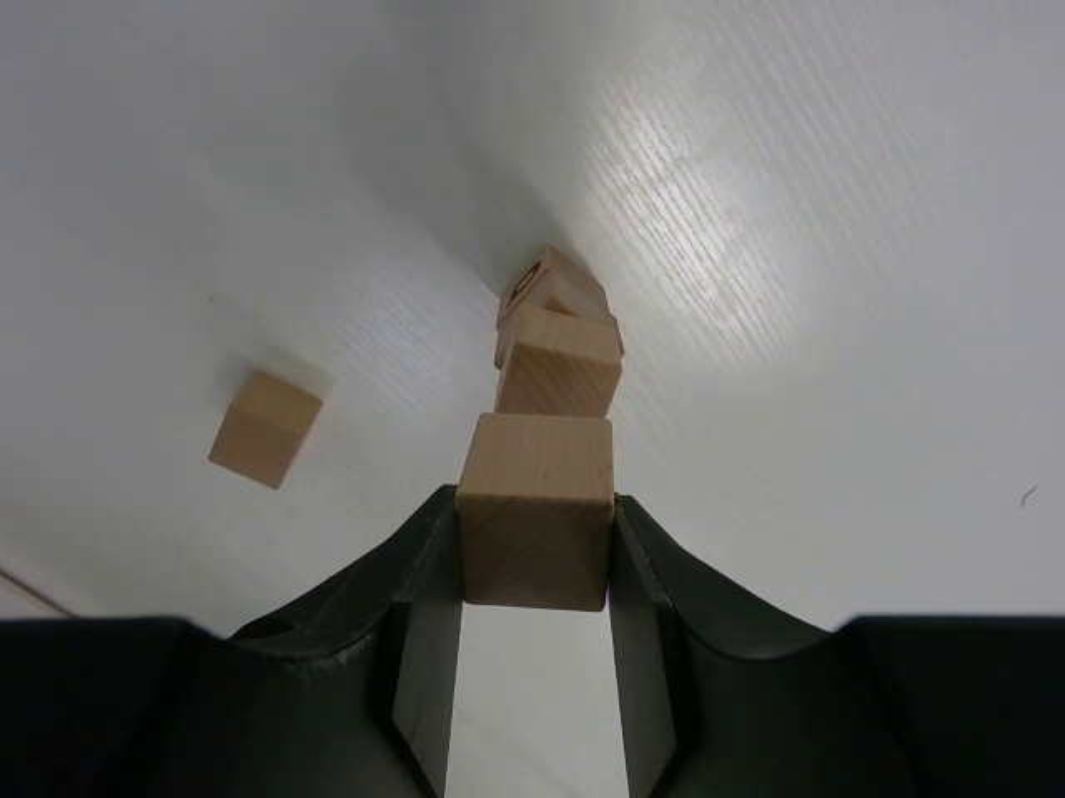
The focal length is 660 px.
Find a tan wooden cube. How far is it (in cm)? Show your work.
Position in the image: (563, 358)
Edge pixels: (506, 357), (616, 383)
Size in the image = sqrt((616 - 506)**2 + (383 - 357)**2) = 113 px
True size ~ 3.0 cm
Depth = focal length * true size / size in the image = 660 * 3.0 / 113 = 17.5 cm
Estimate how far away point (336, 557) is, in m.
0.324
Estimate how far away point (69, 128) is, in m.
0.223
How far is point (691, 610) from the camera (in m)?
0.077
